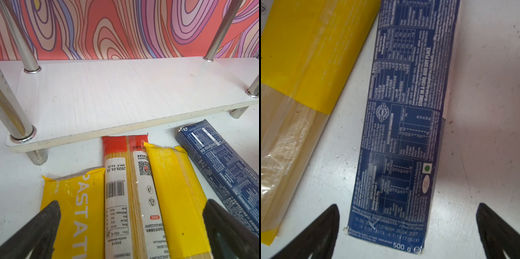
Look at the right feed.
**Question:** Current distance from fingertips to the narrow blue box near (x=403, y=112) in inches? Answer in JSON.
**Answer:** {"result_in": 2.7}

